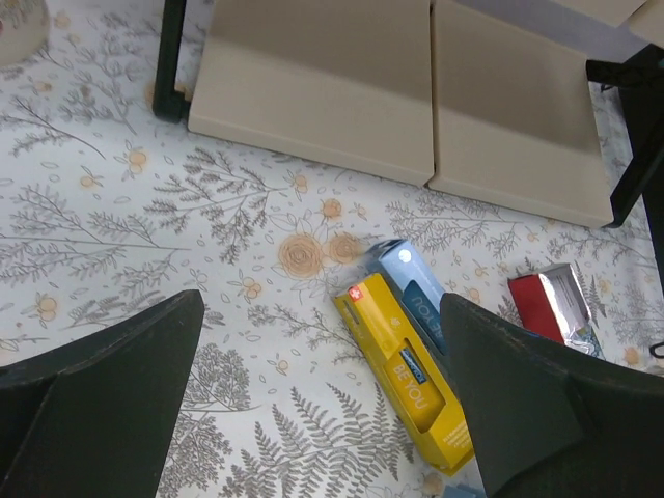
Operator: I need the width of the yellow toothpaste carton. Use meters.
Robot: 0.046
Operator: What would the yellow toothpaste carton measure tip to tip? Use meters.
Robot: 0.164
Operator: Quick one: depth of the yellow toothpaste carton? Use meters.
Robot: 0.327
